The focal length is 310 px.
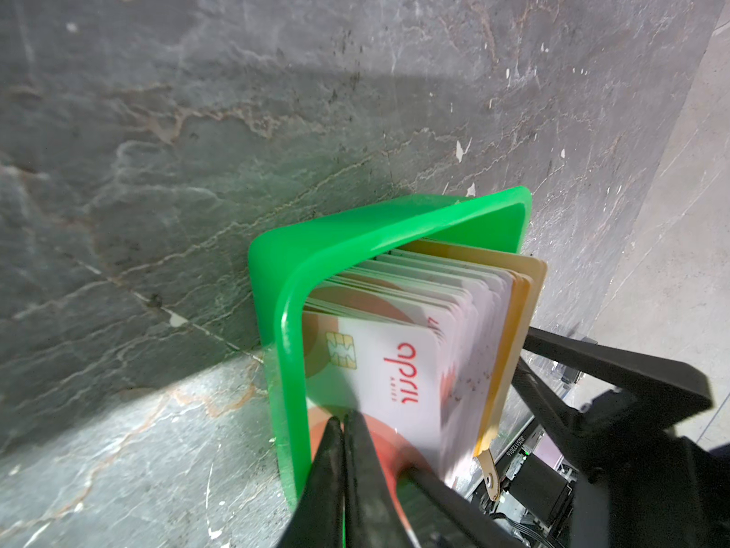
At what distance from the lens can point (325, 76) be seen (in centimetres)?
8.5

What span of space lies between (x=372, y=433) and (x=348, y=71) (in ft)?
0.34

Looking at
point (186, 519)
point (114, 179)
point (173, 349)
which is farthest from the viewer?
point (186, 519)

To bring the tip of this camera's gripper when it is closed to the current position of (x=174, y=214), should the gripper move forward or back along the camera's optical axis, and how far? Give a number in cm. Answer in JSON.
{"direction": "back", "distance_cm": 2.4}

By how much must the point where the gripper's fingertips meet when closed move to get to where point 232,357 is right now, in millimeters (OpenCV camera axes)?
(-36, -21, 2)

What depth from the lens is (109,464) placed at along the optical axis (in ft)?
0.28

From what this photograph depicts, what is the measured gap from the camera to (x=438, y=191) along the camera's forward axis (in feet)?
0.46

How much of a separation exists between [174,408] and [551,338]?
0.15 m

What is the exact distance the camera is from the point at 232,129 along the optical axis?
7.4 cm

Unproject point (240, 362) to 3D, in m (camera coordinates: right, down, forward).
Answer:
(-0.042, 0.027, 0.101)

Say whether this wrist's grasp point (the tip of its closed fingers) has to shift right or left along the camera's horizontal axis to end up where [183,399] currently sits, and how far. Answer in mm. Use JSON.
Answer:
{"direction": "left", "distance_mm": 49}

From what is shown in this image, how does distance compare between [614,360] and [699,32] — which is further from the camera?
[699,32]

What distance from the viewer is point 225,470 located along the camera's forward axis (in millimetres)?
114

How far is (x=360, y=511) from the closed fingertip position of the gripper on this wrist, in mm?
32

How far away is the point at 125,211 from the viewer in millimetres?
65

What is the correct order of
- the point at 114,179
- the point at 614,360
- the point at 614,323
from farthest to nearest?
the point at 614,323 > the point at 614,360 > the point at 114,179

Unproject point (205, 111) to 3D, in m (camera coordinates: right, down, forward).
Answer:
(-0.038, -0.036, 0.069)

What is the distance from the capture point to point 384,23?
9.2 centimetres

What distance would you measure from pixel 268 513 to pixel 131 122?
6.02 inches

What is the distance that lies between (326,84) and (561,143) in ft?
0.63

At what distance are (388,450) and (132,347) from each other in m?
0.08

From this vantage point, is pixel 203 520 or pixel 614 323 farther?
pixel 614 323

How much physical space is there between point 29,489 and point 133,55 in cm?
9.9

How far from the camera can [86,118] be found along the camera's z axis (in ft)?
0.18

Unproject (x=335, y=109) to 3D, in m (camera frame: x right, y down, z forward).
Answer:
(-0.009, -0.047, 0.091)

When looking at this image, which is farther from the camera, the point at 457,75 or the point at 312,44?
the point at 457,75

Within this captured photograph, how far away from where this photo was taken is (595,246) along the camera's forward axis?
381 mm
